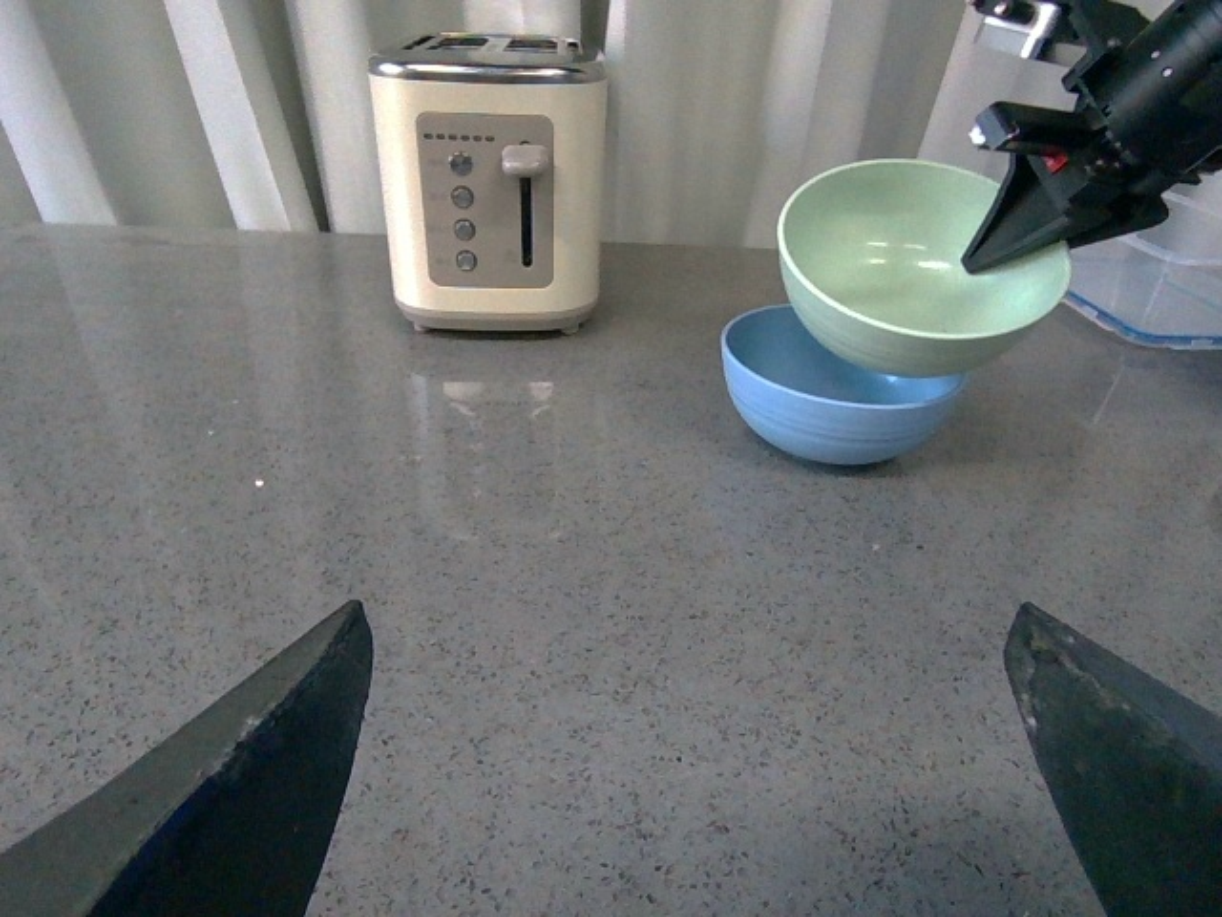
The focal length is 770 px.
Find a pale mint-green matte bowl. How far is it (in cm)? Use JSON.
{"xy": [875, 234], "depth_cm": 44.1}
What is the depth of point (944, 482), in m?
0.425
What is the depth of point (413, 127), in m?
0.470
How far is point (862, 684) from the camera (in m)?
0.300
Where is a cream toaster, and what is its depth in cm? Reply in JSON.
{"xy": [489, 123], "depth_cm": 47.0}
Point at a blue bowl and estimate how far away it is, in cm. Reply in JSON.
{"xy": [825, 409], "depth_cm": 38.1}
